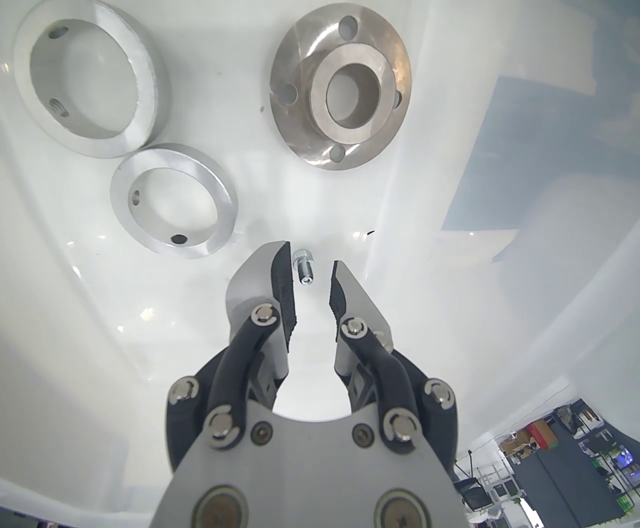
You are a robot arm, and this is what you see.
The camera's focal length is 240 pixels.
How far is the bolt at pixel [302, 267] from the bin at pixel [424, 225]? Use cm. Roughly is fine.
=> Looks like 8cm.
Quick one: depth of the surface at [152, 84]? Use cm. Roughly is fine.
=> 8cm or so.
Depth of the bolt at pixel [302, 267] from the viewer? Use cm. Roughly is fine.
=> Estimated at 13cm.
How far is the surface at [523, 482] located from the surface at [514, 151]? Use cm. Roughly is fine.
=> Around 608cm, point to point.
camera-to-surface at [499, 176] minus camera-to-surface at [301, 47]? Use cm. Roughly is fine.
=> The gap is 5cm.
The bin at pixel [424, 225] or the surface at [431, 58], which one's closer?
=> I'd say the surface at [431, 58].
